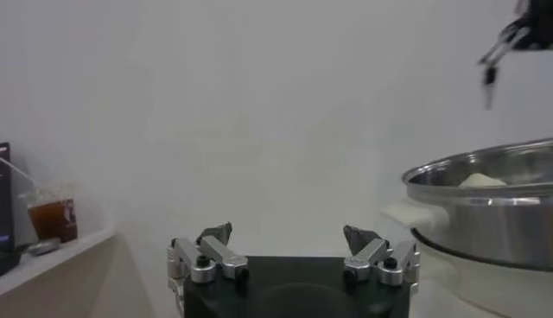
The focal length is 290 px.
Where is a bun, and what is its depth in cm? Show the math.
Location: (481, 179)
Edges: (465, 179), (503, 181)
Apparent size = sqrt((503 - 465)^2 + (181 - 179)^2) = 38 px
Real size: about 5.7 cm
Distance = focal length * real size / apparent size = 290 * 5.7 / 38 = 43.5 cm
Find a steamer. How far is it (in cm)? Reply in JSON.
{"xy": [484, 207], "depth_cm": 26.9}
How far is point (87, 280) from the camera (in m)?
0.726
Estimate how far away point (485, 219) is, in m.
0.270
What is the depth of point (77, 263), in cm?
72.0
